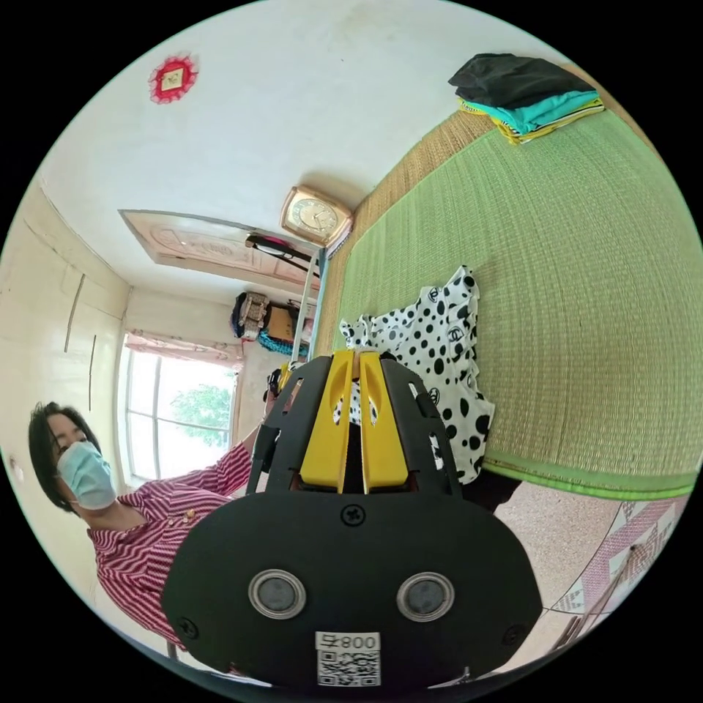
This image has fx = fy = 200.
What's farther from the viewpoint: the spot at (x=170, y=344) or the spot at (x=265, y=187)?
spot at (x=170, y=344)
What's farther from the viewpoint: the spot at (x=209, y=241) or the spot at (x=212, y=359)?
spot at (x=212, y=359)
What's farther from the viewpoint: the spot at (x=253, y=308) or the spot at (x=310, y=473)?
spot at (x=253, y=308)
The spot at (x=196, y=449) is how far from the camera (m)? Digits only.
2.1
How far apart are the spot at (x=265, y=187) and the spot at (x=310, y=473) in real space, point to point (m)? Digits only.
1.0
